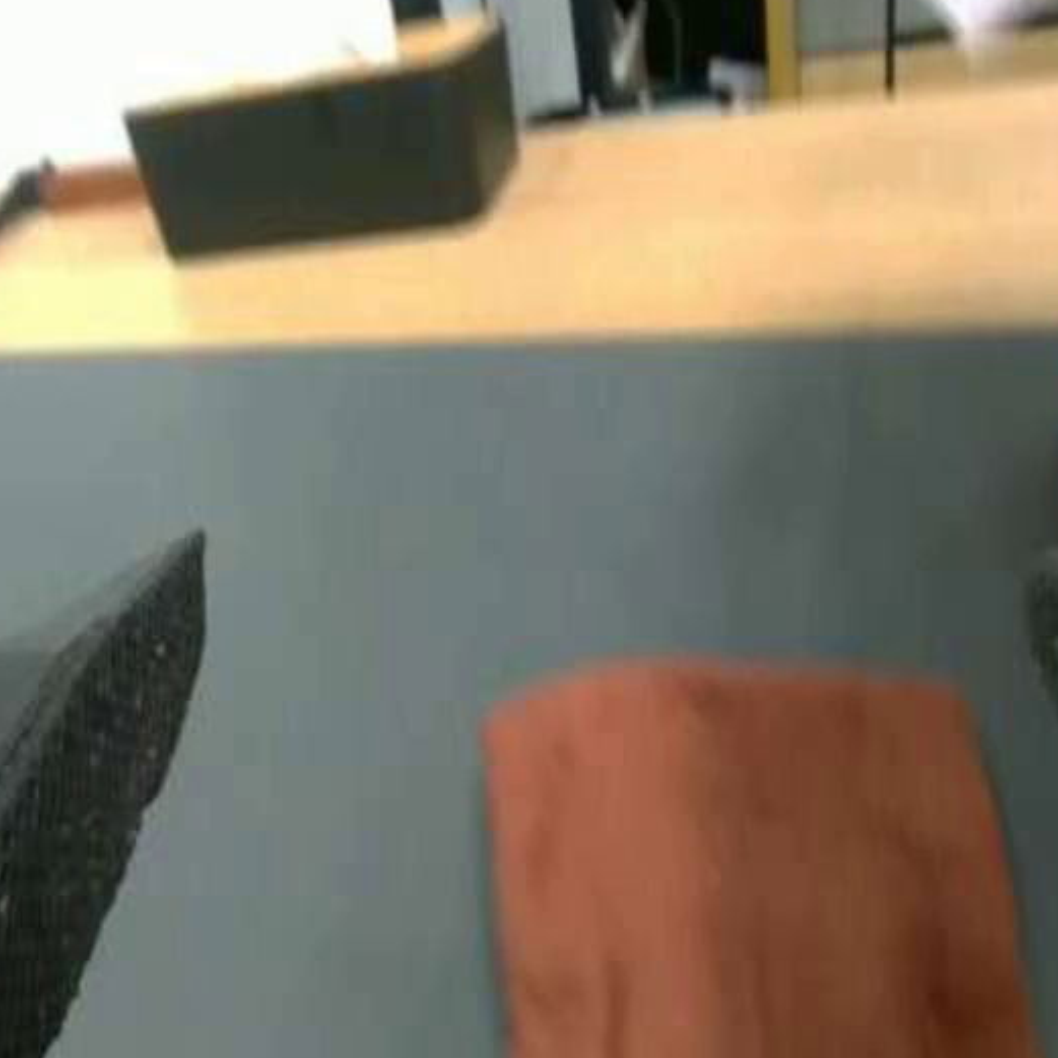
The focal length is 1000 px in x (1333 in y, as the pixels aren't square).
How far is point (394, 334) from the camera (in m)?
0.531
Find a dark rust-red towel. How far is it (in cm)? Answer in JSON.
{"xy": [766, 985], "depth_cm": 19.7}
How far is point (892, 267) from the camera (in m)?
0.473
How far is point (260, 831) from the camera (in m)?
0.297
